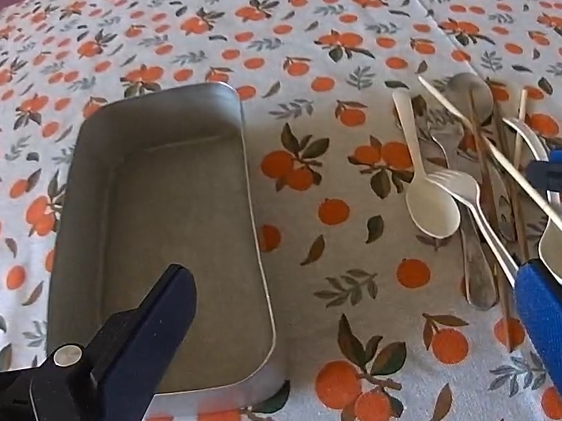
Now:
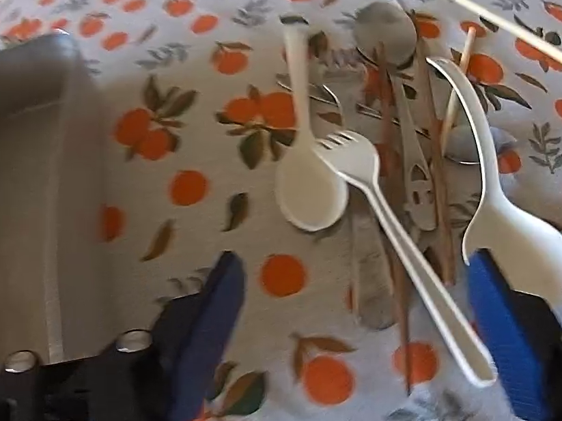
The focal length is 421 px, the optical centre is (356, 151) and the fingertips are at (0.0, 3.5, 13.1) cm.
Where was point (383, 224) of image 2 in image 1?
[485, 235]
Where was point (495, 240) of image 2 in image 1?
[558, 250]
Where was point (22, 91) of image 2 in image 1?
[176, 130]
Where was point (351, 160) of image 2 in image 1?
[461, 189]
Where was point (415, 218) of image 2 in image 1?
[503, 232]
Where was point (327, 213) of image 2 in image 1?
[448, 227]
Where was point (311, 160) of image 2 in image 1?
[432, 189]
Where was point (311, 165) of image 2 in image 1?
[433, 193]
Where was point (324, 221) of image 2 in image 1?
[446, 232]
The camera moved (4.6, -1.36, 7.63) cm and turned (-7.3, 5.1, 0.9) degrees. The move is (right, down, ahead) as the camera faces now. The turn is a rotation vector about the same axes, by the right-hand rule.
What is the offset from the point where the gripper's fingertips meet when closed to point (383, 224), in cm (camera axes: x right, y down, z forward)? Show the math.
Same point in image 1: (485, 235)
Lens distortion: too large to triangulate
Depth ≈ 18.4 cm
Right of the camera = (x - centre x) · depth / focal length = (383 - 356) · 18.4 / 421 = 1.2 cm
Down from the camera = (y - centre y) · depth / focal length = (224 - 151) · 18.4 / 421 = 3.2 cm
From the fingertips = (right, down, depth) - fingertips = (1.2, 3.2, 18.4) - (0.0, 3.5, 13.1) = (1.2, -0.3, 5.3) cm
Between the fingers? no
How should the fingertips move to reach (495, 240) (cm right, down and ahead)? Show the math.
Same point in image 1: (558, 250)
Lens distortion: too large to triangulate
Depth ≈ 18.8 cm
Right of the camera ≈ 6.6 cm
Down from the camera ≈ 4.2 cm
From the fingertips = (right, down, depth) - fingertips = (6.6, 4.2, 18.8) - (0.0, 3.5, 13.1) = (6.6, 0.7, 5.7) cm
Between the fingers? no
